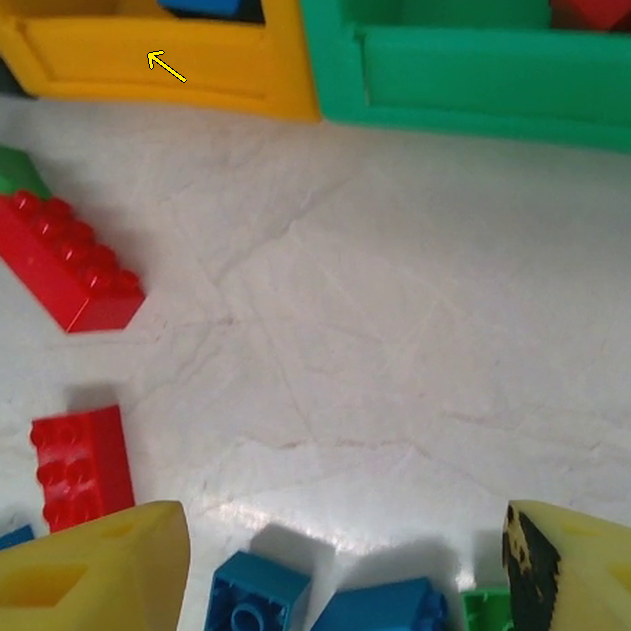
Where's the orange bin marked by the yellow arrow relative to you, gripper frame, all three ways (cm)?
Travel 6.2 cm left, 7.4 cm up and 12.4 cm forward.
